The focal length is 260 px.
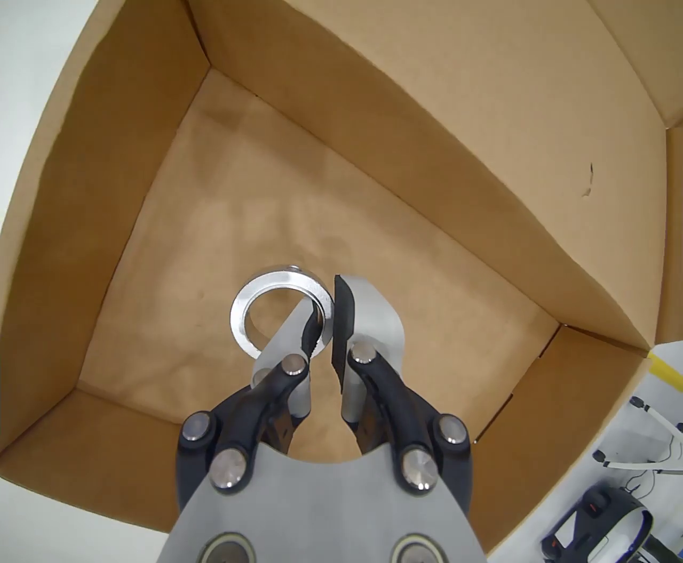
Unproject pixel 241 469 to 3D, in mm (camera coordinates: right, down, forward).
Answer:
(-20, 42, 54)

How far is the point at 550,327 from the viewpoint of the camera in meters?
0.21

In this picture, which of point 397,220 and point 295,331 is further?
point 397,220

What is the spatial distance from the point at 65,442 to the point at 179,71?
0.19m

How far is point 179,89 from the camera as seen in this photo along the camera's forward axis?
0.11 m

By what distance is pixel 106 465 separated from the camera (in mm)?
126

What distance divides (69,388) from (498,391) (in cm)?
31.0

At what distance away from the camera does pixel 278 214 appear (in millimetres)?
149

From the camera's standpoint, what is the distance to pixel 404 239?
16.8 cm

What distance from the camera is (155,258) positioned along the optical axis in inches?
5.64

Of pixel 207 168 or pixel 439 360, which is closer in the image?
pixel 207 168

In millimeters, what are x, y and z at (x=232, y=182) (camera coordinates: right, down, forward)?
(-58, -52, 141)

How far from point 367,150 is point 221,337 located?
13.9 cm

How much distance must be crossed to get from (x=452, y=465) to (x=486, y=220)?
11.3cm

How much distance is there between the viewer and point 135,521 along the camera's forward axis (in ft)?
0.37

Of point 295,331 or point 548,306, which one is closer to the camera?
point 295,331

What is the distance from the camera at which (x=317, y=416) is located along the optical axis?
18.8 cm

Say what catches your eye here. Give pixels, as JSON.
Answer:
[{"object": "shiny metal ring", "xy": [240, 320]}]
